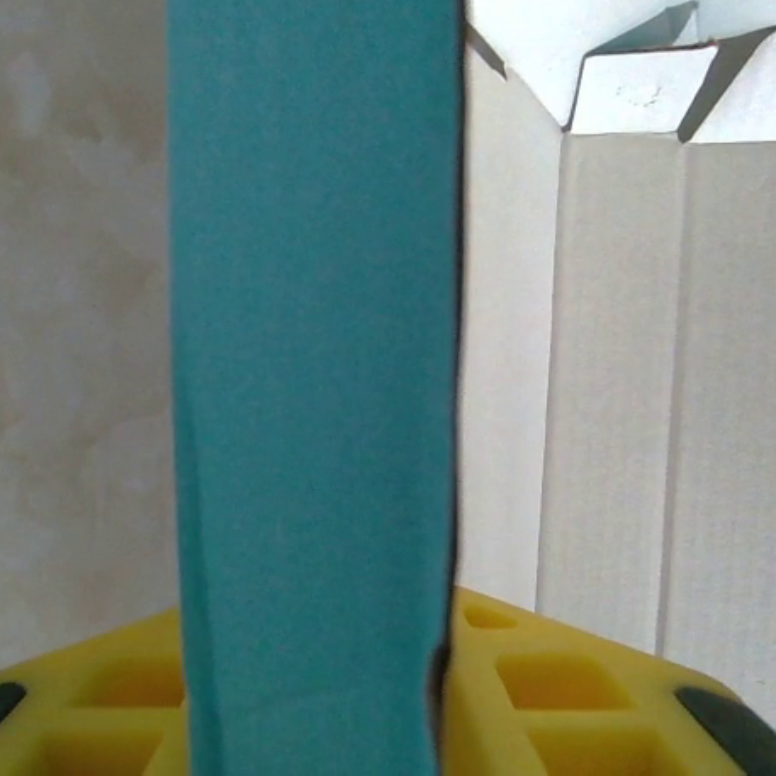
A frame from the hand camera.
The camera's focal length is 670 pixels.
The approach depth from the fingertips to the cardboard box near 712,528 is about 5.5cm.
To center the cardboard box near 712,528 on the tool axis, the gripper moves 8.5cm to the right and 2.9cm down.
